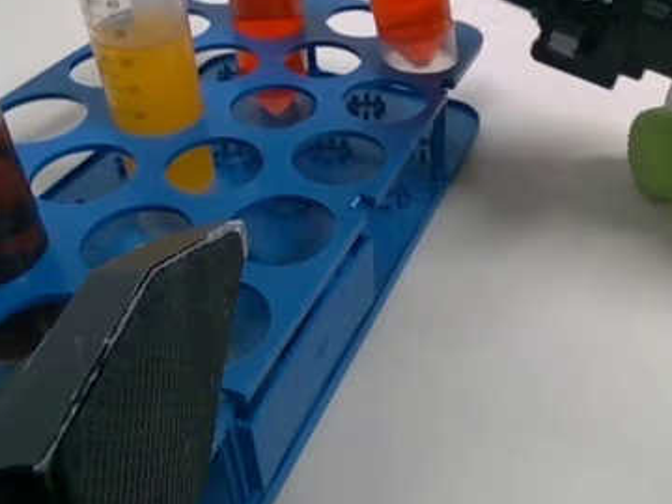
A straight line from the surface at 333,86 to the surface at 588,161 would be 10.7 cm long.
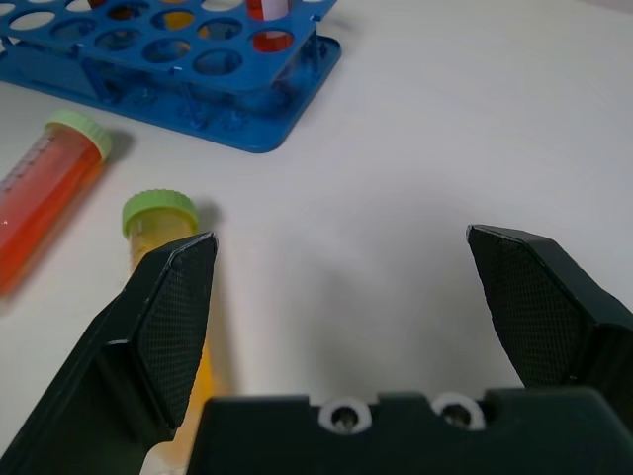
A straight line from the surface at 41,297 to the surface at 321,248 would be 13.8 cm long.
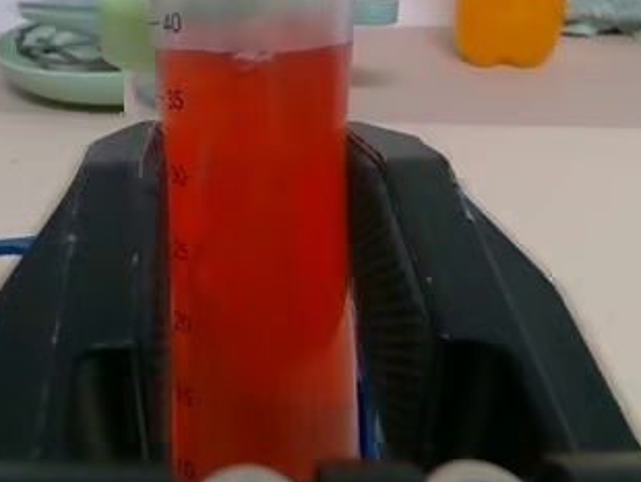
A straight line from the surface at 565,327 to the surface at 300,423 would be 4.5 cm long.
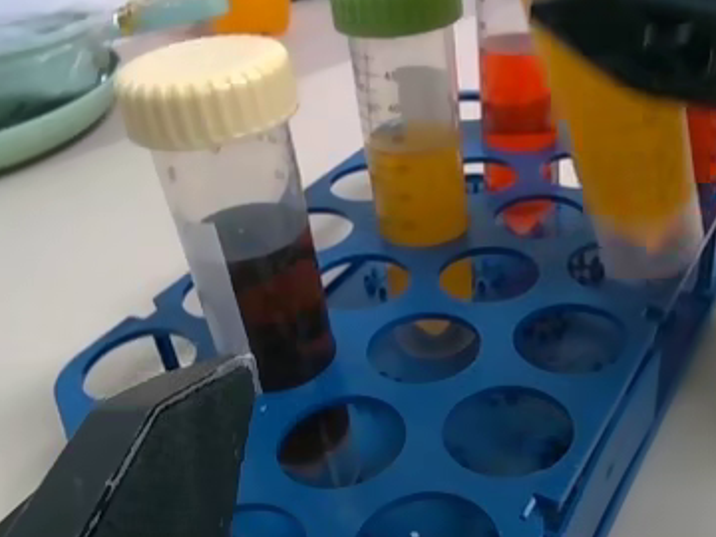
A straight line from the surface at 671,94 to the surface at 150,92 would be 10.4 cm long.
